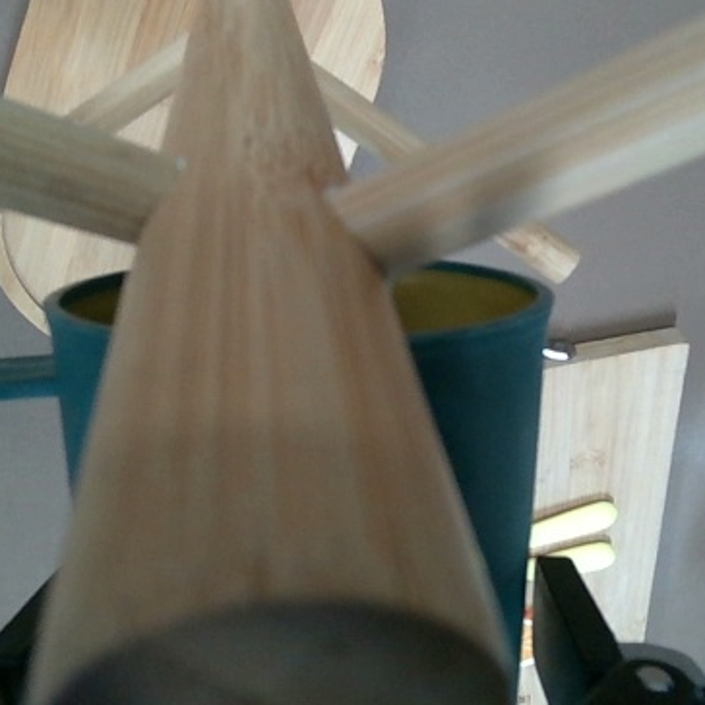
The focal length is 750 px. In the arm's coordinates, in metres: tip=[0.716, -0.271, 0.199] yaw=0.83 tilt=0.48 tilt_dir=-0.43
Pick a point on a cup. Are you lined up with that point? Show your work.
Cup: at (490, 407)
Where the gripper would land: (269, 226)
Gap right in the image ~ 0.025 m
Gap up in the image ~ 0.070 m, ignoring height (the point only appears below the landing spot because of the viewpoint)
Image right, in the arm's axes = (cos(yaw), sin(yaw)) = (cos(0.83), sin(0.83)) = (0.675, 0.738)
Image up, in the arm's axes = (-sin(yaw), cos(yaw)) = (-0.738, 0.675)
Move = gap right * image right + gap up * image up = 0.025 * (0.675, 0.738) + 0.070 * (-0.738, 0.675) = (-0.035, 0.066) m
New position = tip + move = (0.716, -0.271) + (-0.035, 0.066) = (0.681, -0.205) m
Length of the move = sqrt((-0.035)**2 + 0.066**2) = 0.075 m
Lined up (within 0.02 m)? 0.075 >= 0.02, so no
